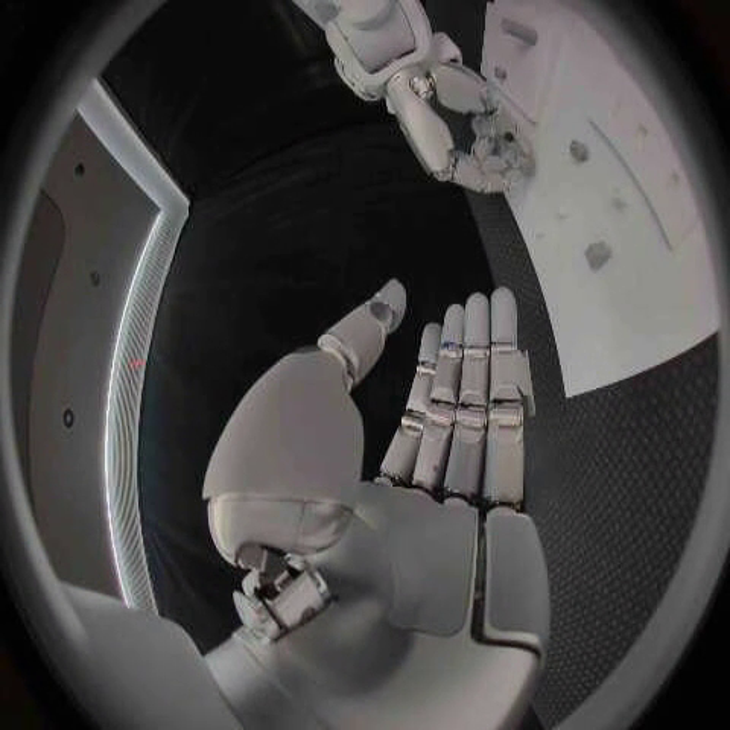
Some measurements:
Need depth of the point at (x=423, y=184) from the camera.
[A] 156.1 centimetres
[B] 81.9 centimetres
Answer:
[B]
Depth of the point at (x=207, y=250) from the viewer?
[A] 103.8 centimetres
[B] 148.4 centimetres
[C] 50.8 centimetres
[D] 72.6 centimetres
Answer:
[A]
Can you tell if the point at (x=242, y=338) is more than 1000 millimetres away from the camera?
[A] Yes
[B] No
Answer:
[B]
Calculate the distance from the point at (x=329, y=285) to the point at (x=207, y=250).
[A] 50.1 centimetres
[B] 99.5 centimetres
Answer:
[B]
